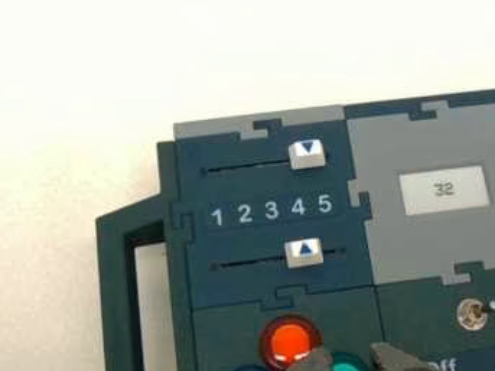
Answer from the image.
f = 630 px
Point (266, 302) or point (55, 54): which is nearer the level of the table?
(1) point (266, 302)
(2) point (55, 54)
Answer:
2
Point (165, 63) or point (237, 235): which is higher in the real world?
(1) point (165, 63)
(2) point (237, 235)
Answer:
2
